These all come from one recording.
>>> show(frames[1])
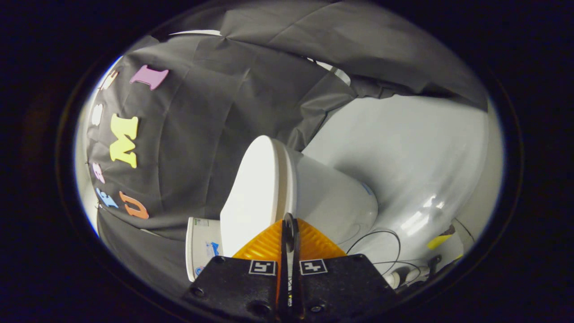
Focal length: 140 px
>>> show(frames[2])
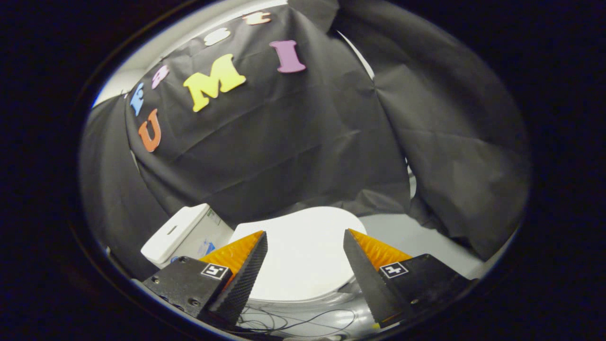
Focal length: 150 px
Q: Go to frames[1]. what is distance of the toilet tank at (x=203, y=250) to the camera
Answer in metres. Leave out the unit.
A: 0.37
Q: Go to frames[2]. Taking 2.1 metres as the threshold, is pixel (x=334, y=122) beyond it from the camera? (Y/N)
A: N
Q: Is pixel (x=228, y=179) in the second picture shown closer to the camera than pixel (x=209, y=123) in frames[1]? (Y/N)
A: N
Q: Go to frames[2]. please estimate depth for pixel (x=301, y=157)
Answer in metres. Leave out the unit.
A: 0.97
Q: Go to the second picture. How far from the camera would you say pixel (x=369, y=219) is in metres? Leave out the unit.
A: 0.98
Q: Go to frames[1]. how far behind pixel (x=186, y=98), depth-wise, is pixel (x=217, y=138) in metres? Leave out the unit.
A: 0.24
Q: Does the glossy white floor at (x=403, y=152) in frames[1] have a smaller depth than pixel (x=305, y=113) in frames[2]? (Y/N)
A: Y
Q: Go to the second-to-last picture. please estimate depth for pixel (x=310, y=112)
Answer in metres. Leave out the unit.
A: 0.94
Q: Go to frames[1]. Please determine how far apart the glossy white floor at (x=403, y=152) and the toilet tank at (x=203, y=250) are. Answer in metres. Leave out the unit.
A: 0.85
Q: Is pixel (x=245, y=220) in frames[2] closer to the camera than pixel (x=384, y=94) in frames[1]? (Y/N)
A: N
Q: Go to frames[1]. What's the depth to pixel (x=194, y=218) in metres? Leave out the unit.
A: 0.52
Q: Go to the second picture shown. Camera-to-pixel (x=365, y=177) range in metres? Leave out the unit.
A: 1.00
